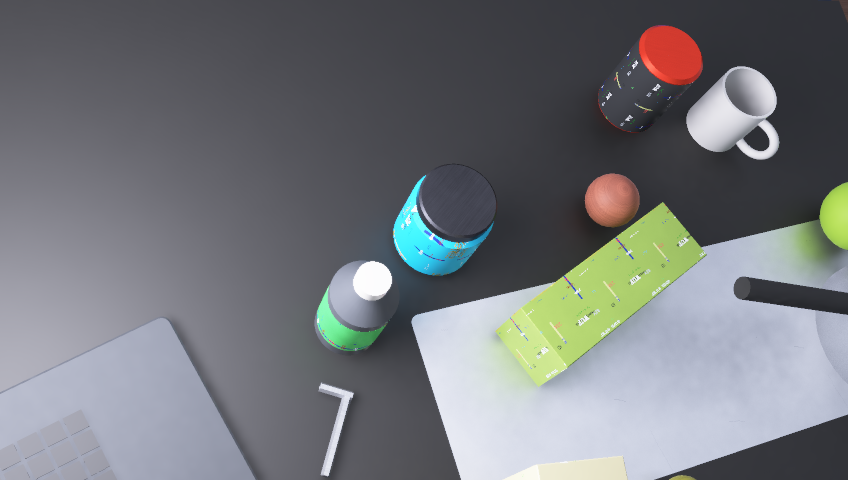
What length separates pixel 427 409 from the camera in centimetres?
85.8

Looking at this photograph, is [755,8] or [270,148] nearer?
[270,148]

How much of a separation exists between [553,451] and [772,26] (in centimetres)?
64.5

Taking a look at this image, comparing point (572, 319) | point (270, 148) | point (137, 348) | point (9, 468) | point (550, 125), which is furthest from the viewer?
point (550, 125)

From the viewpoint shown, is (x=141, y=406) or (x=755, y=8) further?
(x=755, y=8)

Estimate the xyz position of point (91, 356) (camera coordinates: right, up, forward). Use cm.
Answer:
(-28.5, -10.0, 78.7)

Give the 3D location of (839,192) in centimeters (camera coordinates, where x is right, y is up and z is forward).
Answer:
(46.3, 5.3, 102.3)

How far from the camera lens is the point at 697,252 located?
0.92 m

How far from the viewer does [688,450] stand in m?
0.91

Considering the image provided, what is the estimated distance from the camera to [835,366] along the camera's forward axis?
3.247ft

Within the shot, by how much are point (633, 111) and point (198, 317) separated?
1.682 feet

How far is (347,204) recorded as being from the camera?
0.92 meters

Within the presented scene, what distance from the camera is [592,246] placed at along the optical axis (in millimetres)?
974

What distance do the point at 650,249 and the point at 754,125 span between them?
228mm

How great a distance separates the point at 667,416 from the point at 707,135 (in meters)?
0.33

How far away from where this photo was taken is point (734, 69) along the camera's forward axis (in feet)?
3.34

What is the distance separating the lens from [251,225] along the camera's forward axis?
88.4 centimetres
